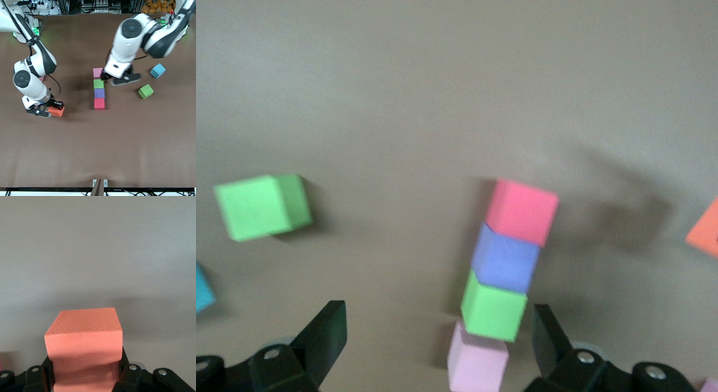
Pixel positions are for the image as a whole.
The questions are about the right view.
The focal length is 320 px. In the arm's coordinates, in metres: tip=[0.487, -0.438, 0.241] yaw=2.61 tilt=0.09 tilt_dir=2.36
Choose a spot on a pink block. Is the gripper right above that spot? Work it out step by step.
Pink block: at (476, 364)
Spot straight below the gripper: (434, 227)
Gap right in the picture ~ 0.044 m
Gap up in the picture ~ -0.152 m
Picture right, in the arm's axes = (cos(yaw), sin(yaw)) = (cos(2.61), sin(2.61)) = (-0.862, 0.507)
Picture up, in the arm's axes = (-sin(yaw), cos(yaw)) = (-0.507, -0.862)
Move = gap right * picture right + gap up * picture up = 0.044 * (-0.862, 0.507) + (-0.152) * (-0.507, -0.862) = (0.039, 0.153) m
Target = tip + move = (0.487, -0.438) + (0.039, 0.153) = (0.526, -0.285) m
Distance to move = sqrt(0.039**2 + 0.153**2) = 0.158 m
Lined up (within 0.02 m)? 0.158 >= 0.02, so no
